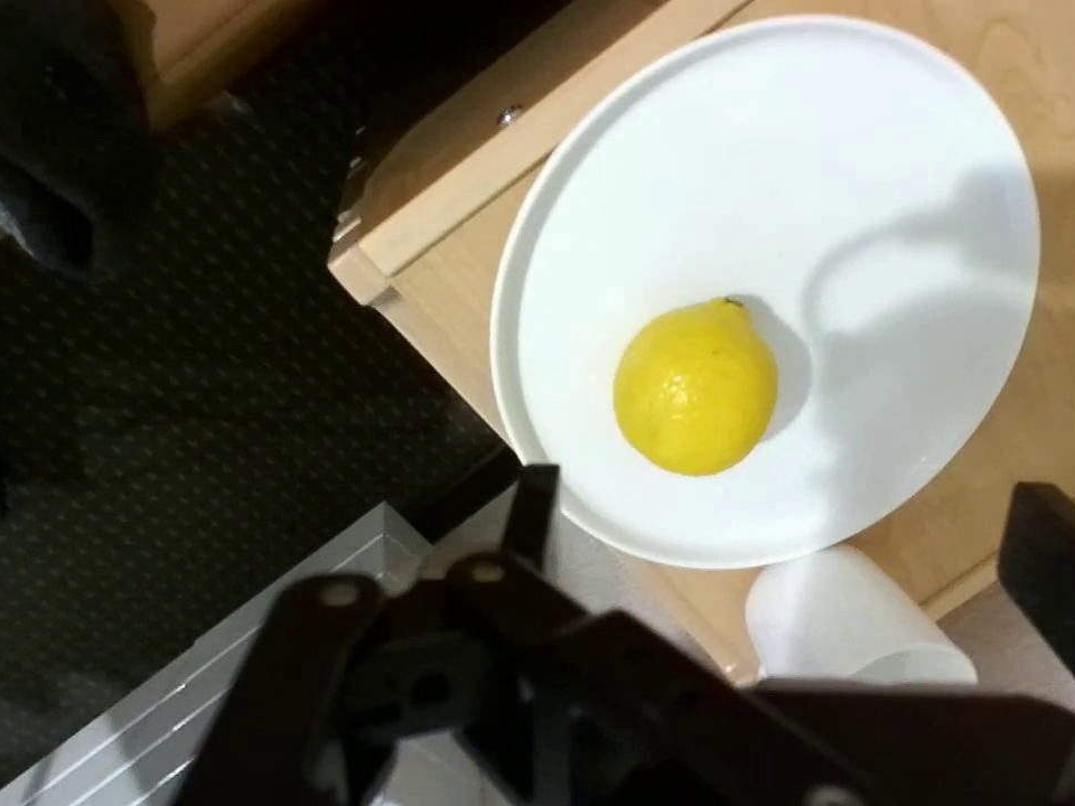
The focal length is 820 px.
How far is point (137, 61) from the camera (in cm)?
30.7
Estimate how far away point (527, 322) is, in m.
0.350
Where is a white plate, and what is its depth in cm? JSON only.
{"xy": [793, 175], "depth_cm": 35.2}
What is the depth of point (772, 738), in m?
0.076
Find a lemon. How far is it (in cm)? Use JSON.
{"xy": [693, 387], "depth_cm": 32.3}
